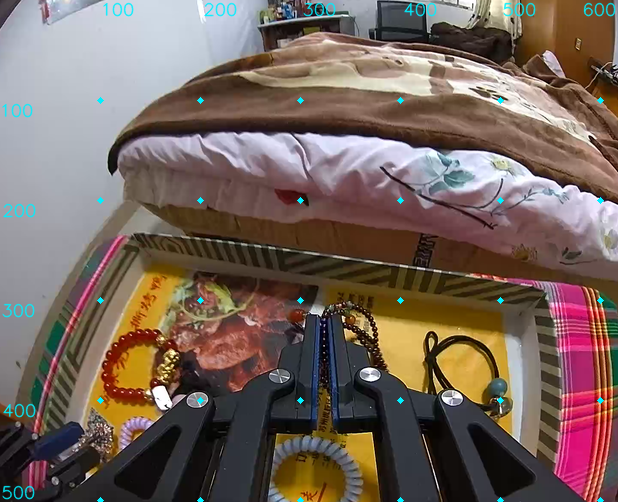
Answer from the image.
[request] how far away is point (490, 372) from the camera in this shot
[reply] 4.8 inches.
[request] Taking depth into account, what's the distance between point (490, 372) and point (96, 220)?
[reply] 57.9 inches.
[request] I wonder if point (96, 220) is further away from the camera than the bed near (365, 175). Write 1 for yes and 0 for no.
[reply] 1
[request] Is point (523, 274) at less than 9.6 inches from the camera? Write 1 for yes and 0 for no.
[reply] 0
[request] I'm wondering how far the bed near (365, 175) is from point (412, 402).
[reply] 13.6 inches.
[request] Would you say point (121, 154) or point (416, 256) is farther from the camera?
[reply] Point (121, 154).
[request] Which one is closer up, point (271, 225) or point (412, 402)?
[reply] Point (412, 402).
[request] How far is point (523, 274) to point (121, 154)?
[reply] 35.8 inches.
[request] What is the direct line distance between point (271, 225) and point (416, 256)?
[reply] 11.2 inches.
